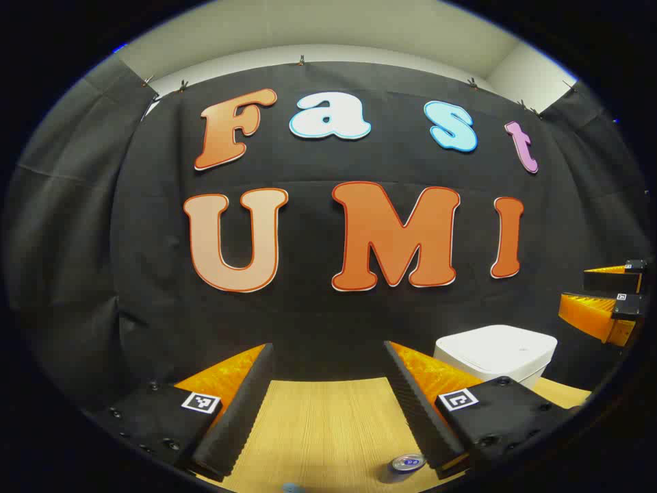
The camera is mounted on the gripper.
| distance from camera to pixel <389, 116> | 539 millimeters |
| true distance pixel <164, 363> to pixel <209, 267> | 422 millimeters |
| pixel <209, 267> depth estimate | 551 millimeters |
| viewer distance to pixel <425, 192> | 549 millimeters |
| pixel <347, 136> camera range | 543 millimeters |
| pixel <341, 377> z distance from camera | 559 millimeters |
| pixel <164, 363> camera range | 460 millimeters |
